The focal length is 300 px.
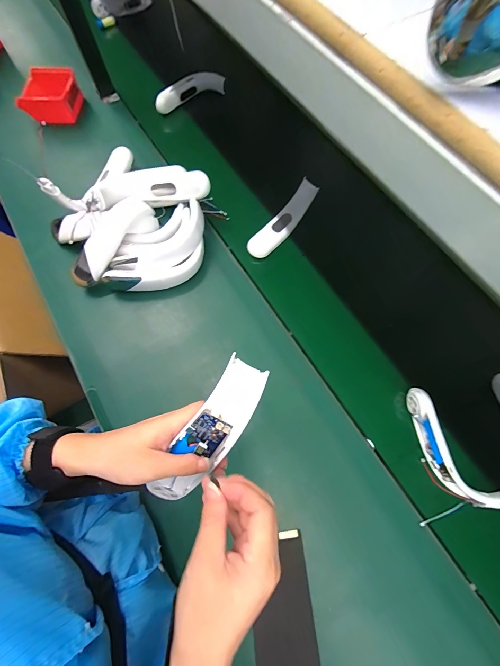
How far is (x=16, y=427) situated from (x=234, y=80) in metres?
0.98

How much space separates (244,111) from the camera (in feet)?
2.98

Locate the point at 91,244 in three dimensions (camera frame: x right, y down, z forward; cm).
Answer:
(-31.3, -17.5, 58.5)

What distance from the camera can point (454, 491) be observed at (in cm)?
49.0

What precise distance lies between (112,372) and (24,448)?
320mm

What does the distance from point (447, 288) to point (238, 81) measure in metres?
0.79

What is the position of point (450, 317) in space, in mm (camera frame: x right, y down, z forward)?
(382, -29, 563)

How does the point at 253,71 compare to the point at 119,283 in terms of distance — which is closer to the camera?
the point at 119,283

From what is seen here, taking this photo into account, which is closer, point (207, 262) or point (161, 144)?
point (207, 262)

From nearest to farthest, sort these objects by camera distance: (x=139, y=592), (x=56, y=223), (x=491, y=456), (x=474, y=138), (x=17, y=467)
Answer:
(x=474, y=138), (x=17, y=467), (x=139, y=592), (x=491, y=456), (x=56, y=223)

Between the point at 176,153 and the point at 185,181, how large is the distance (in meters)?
0.41

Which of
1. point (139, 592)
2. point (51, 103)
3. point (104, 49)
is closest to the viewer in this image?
point (139, 592)

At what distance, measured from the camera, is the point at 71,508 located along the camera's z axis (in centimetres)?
34.7

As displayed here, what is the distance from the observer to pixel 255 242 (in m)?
0.66

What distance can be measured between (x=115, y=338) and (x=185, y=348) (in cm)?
15.3

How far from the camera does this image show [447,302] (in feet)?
1.86

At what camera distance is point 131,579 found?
0.33 meters

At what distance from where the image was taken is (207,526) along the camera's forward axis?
0.22 m

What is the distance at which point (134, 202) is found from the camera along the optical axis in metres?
0.60

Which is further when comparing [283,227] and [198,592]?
[283,227]

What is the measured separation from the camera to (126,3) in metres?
0.98

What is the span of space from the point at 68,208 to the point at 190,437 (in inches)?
22.56

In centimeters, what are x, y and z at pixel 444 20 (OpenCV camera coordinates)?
(8.8, -14.1, 13.3)
